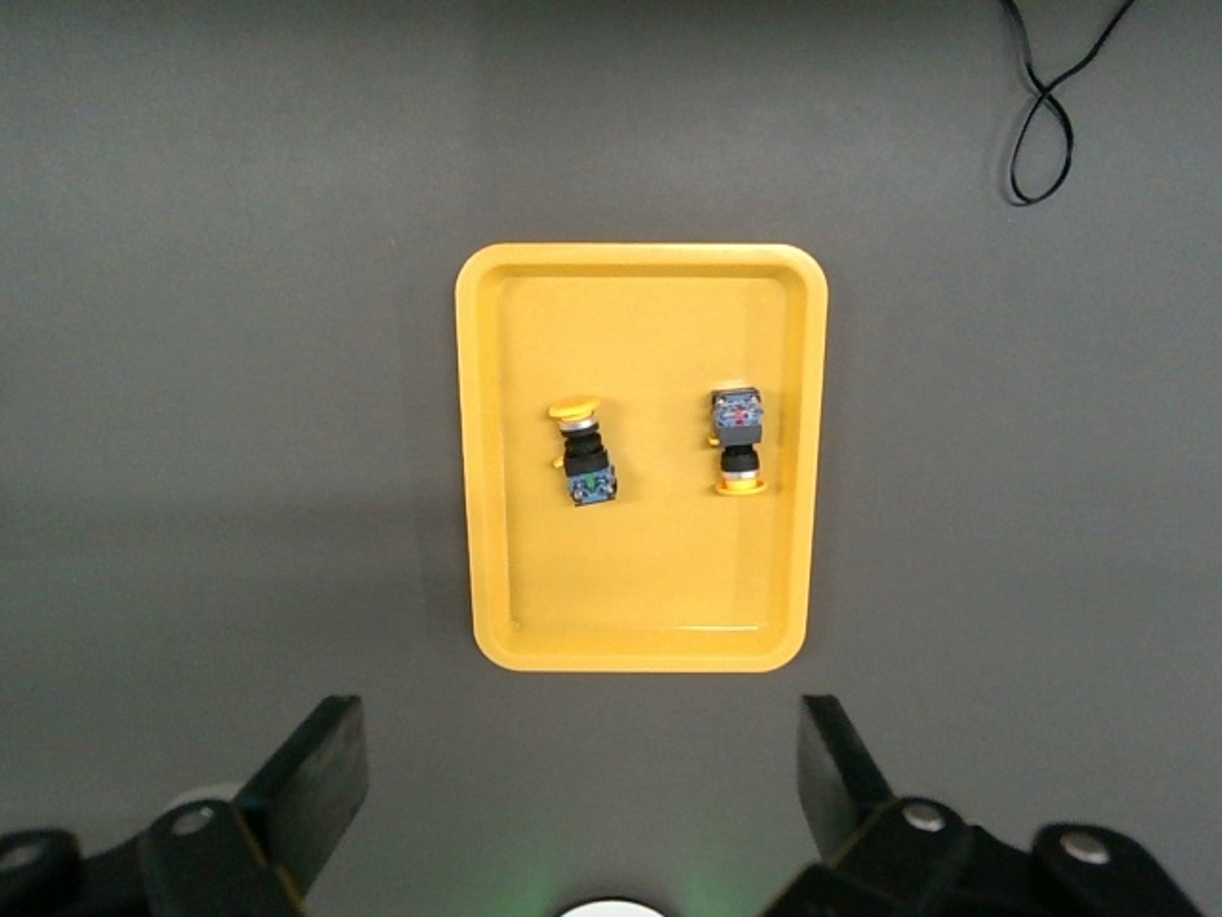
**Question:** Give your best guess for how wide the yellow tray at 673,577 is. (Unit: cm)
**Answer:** around 26.4 cm

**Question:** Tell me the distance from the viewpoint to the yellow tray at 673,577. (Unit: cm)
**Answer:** around 60.5 cm

